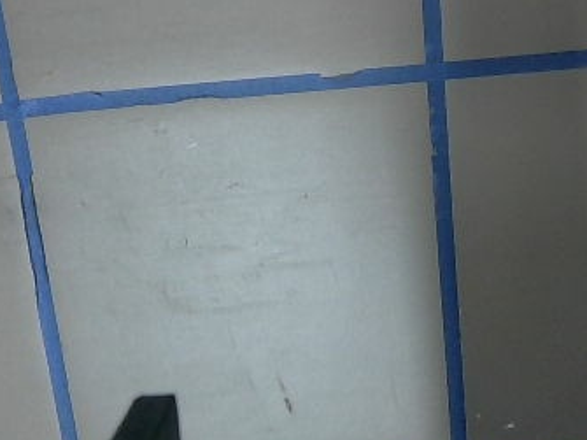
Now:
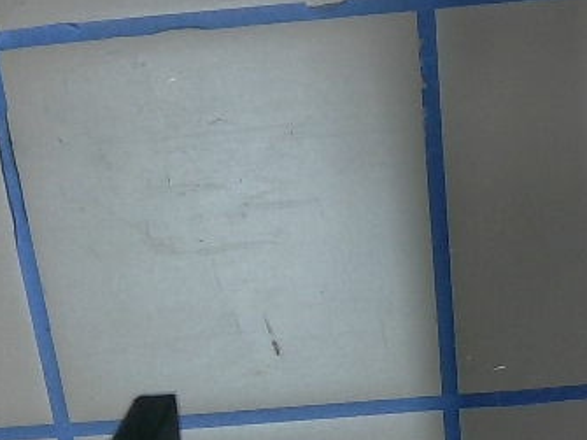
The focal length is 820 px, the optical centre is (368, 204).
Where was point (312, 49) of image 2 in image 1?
[327, 118]
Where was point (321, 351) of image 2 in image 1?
[332, 409]
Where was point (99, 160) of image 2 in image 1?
[119, 222]
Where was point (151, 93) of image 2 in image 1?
[171, 159]
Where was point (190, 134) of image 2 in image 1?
[208, 197]
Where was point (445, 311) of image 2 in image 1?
[455, 370]
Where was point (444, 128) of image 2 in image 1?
[453, 193]
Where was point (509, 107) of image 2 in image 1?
[516, 174]
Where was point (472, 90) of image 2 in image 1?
[480, 157]
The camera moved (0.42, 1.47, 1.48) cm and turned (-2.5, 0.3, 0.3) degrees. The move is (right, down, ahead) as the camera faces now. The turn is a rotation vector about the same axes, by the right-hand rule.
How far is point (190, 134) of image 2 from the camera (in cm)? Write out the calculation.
Match in image 1: (208, 197)
Lens distortion: small
Corrected for the turn = (208, 197) rotated by (2.5, -0.3, -0.3) degrees = (203, 162)
Shift in y = 162 − 134 = 28 px
Pixels from centre = 162 − 204 = -42 px
Depth = (focal length × move down − pixels from centre × move ahead) ÷ shift = (820 × 1.47 − (-42) × 1.48) ÷ 28 = (1205.4 − (-62.16)) ÷ 28 = 1267.56 ÷ 28 = 45.3 cm
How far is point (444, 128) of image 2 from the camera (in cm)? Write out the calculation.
Match in image 1: (453, 193)
Lens distortion: small
Corrected for the turn = (453, 193) rotated by (2.5, -0.3, -0.3) degrees = (449, 157)
Shift in y = 157 − 128 = 29 px
Pixels from centre = 157 − 204 = -47 px
Depth = (focal length × move down − pixels from centre × move ahead) ÷ shift = (820 × 1.47 − (-47) × 1.48) ÷ 29 = (1205.4 − (-69.56)) ÷ 29 = 1274.96 ÷ 29 = 44.0 cm
